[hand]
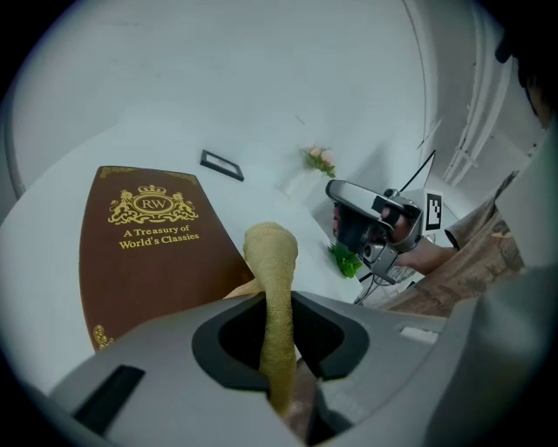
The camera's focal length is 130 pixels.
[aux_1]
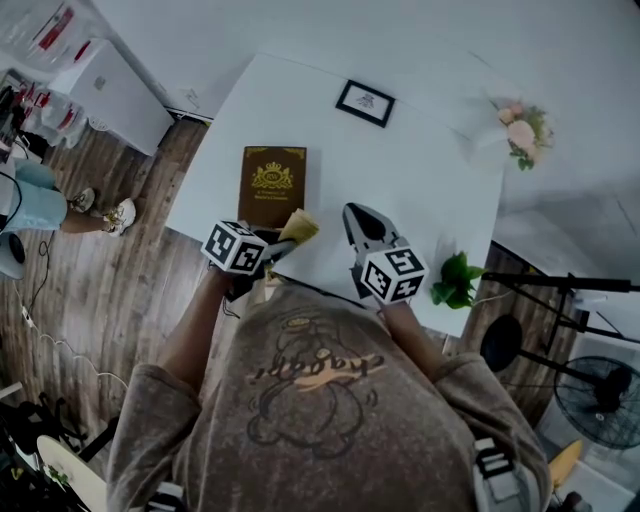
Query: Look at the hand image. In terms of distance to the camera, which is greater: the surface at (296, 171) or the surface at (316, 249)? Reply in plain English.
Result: Farther: the surface at (296, 171)
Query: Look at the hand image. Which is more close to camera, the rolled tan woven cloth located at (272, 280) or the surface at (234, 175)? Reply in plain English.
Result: The nearer one is the rolled tan woven cloth located at (272, 280).
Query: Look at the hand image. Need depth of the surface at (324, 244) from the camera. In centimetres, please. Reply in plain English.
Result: Looks like 54.9 cm.
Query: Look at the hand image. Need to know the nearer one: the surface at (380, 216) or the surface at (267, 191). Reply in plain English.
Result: The surface at (380, 216) is closest.
